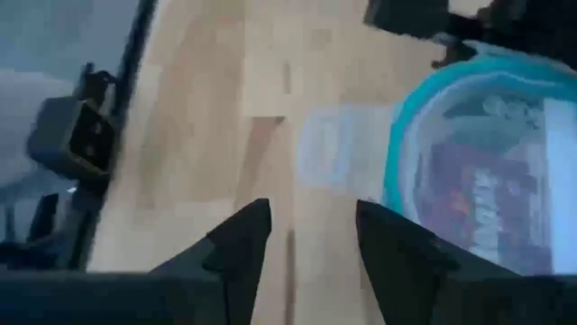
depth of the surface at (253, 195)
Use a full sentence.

The distance from the camera to the surface at (253, 195) is 218 mm.

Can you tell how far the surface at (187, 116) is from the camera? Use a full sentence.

The distance from the camera to the surface at (187, 116) is 247 mm.

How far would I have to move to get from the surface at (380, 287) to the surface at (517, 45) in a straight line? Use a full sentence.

The surface at (380, 287) and the surface at (517, 45) sit about 146 mm from each other.

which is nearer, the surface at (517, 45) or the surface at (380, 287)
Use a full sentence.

Comparing how far the surface at (517, 45) and the surface at (380, 287) are from the camera, the nearer is the surface at (380, 287).

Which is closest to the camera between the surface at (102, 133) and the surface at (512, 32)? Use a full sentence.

Of the surface at (512, 32) and the surface at (102, 133), the one nearer the lens is the surface at (512, 32).

